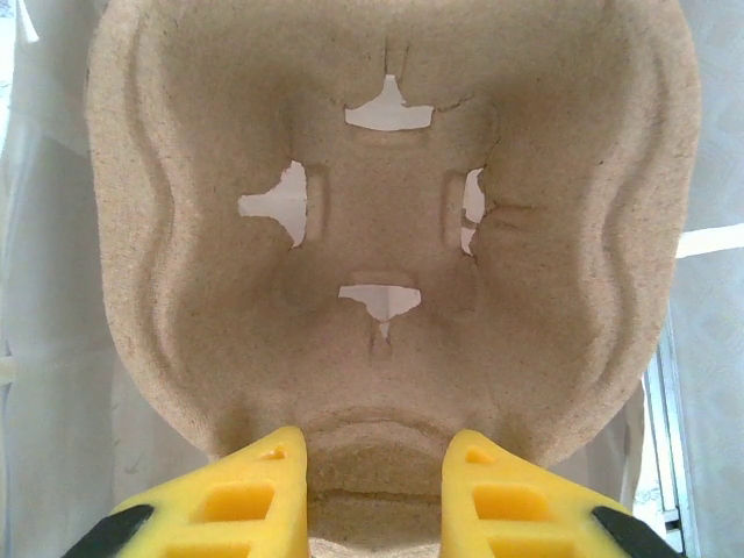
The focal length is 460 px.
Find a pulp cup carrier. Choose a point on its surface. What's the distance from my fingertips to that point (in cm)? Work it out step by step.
Where the fingertips would meet: pixel (374, 459), depth ≈ 9.3 cm
Pulp cup carrier: pixel (384, 233), depth ≈ 12.6 cm
Forward = object depth − fingertip depth = 12.6 − 9.3 = 3.3 cm
Right of the fingertips ≈ 0.3 cm
Down from the fingertips ≈ -5.0 cm
Straight-line distance = √(forward² + right² + down²) = √(3.3² + 0.3² + (-5.0)²) = 6.0 cm
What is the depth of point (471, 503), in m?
0.066
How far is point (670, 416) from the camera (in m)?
0.390
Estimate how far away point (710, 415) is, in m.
0.391
